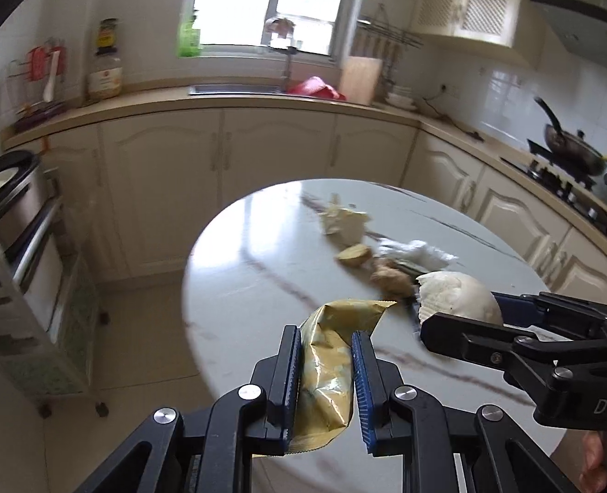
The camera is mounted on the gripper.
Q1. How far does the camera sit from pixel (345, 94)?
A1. Depth: 143 centimetres.

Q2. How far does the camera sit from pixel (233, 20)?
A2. Depth: 127 centimetres.

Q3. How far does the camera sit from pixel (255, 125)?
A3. Depth: 99 centimetres.

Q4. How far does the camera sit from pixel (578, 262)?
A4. Depth: 62 centimetres.

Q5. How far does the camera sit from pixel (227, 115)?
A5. Depth: 94 centimetres.

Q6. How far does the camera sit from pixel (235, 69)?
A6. Depth: 133 centimetres.

